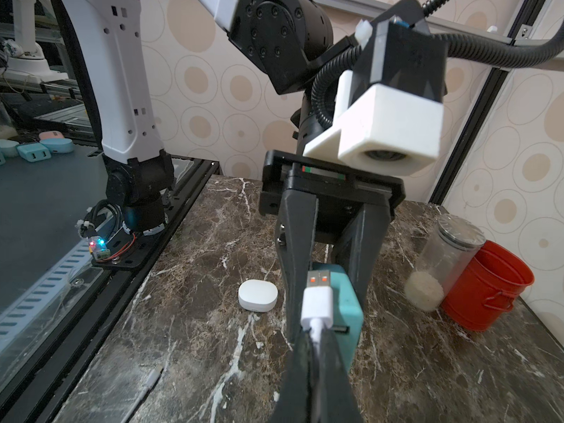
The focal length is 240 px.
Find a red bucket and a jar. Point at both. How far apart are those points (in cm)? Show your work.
Red bucket: at (496, 276), depth ≈ 35.0 cm
Jar: at (456, 240), depth ≈ 34.1 cm
Offset in the image plane ≈ 8.3 cm
Depth offset = 35.0 - 34.1 = 0.9 cm
Distance = √(offset in the image plane² + depth offset²) = √(8.3² + 0.9²) = 8.3 cm
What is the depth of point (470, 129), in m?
0.689
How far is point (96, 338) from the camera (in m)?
0.296
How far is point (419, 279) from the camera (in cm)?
41.0
